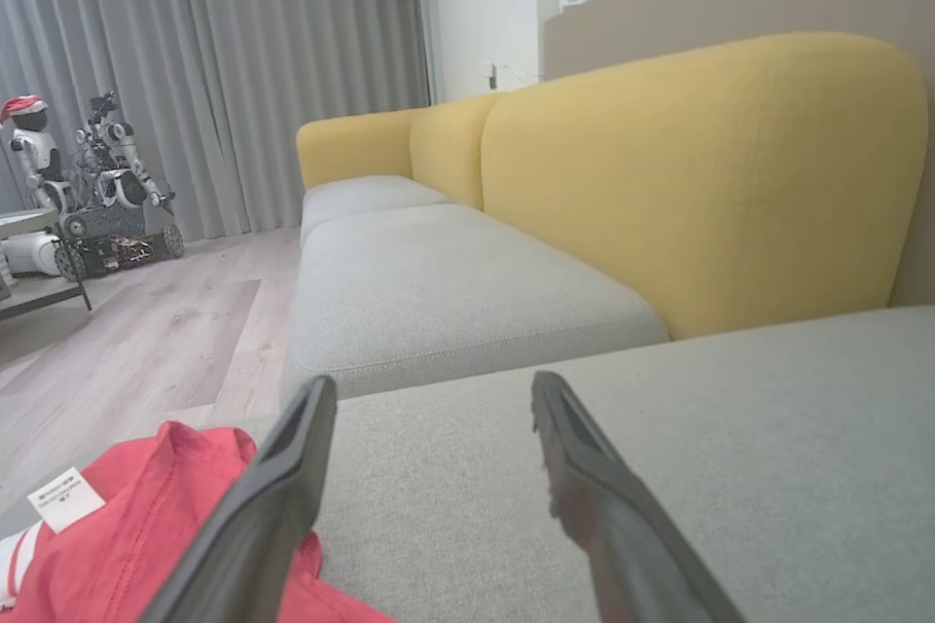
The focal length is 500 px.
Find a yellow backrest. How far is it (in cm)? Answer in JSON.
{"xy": [711, 166], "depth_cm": 64.7}
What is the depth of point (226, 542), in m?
0.07
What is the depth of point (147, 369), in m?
1.54
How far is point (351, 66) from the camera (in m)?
3.35
